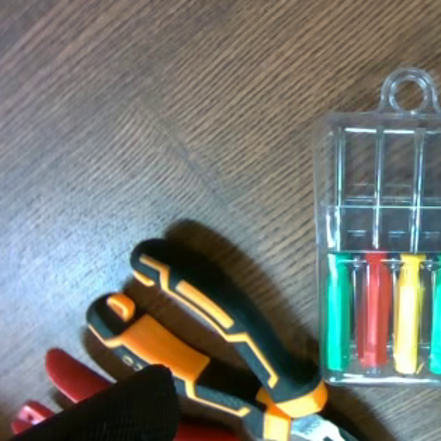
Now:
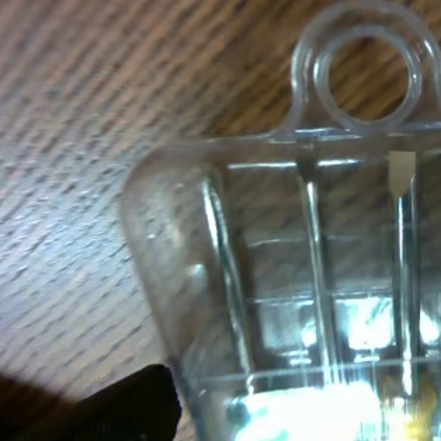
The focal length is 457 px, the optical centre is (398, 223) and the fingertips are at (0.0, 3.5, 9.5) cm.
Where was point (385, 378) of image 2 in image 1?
[404, 245]
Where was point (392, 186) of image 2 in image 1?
[417, 144]
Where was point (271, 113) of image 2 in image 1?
[369, 108]
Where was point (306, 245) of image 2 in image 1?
[376, 173]
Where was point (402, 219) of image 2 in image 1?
[420, 161]
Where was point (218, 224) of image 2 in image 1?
[339, 158]
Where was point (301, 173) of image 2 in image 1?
[378, 135]
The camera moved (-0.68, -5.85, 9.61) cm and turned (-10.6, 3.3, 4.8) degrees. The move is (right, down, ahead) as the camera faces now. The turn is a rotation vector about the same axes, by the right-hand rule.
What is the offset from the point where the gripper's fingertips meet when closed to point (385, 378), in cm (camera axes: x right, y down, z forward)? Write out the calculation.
Same point in image 1: (404, 245)
Lens distortion: small
Without the rotation = (404, 245) rotated by (10.6, -3.3, -4.8) degrees = (376, 161)
Parallax in y = 161 - 378 = -217 px
Pixels from centre = 161 - 223 = -62 px
Depth = (focal length * move down - pixels from centre * move ahead) / parallax = (457 * (-5.85) - (-62) * 9.61) / (-217) = (-2673.45 - (-595.82)) / (-217) = -2077.63 / (-217) = 9.6 cm
Right of the camera = (x - centre x) * depth / focal length = (385 - 398) * 9.6 / 457 = -0.3 cm
Down from the camera = (y - centre y) * depth / focal length = (378 - 223) * 9.6 / 457 = 3.3 cm
Offset = (right, down, depth) - fingertips = (-0.3, 3.3, 9.6) - (0.0, 3.5, 9.5) = (-0.3, -0.2, 0.1) cm
Between the fingers? yes
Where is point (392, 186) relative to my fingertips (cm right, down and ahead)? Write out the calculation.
Same point in image 1: (417, 144)
Lens distortion: small
Without the rotation = (417, 144) rotated by (10.6, -3.3, -4.8) degrees = (380, 53)
Parallax in y = 53 - 186 = -133 px
Pixels from centre = 53 - 223 = -170 px
Depth = (focal length * move down - pixels from centre * move ahead) / parallax = (457 * (-5.85) - (-170) * 9.61) / (-133) = (-2673.45 - (-1633.7)) / (-133) = -1039.75 / (-133) = 7.8 cm
Right of the camera = (x - centre x) * depth / focal length = (392 - 398) * 7.8 / 457 = -0.1 cm
Down from the camera = (y - centre y) * depth / focal length = (186 - 223) * 7.8 / 457 = -0.6 cm
Offset = (right, down, depth) - fingertips = (-0.1, -0.6, 7.8) - (0.0, 3.5, 9.5) = (-0.1, -4.1, -1.7) cm
Between the fingers? no
